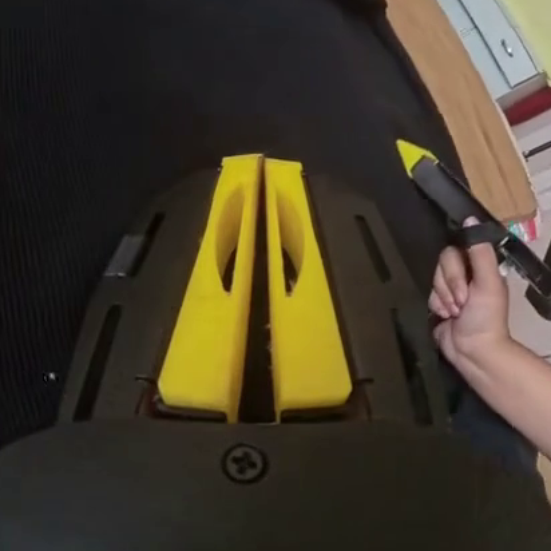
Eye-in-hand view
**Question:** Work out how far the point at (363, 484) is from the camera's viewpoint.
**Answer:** Close to 5.4 centimeters.

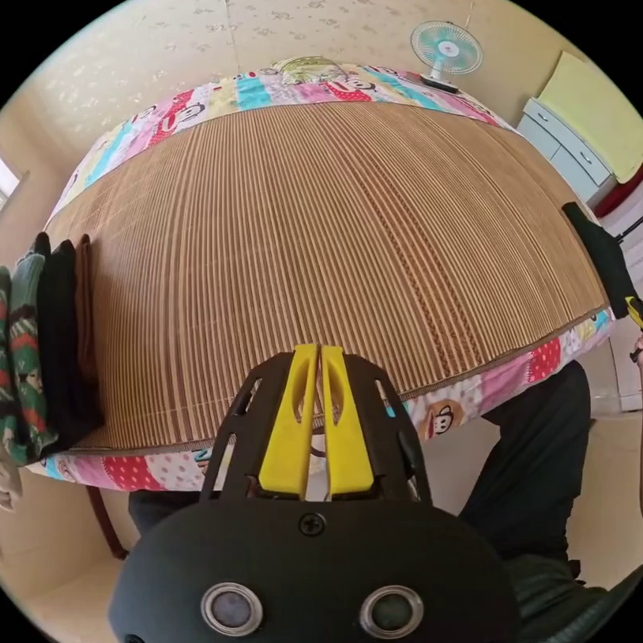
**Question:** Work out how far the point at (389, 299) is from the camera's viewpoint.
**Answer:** Close to 33.3 centimeters.

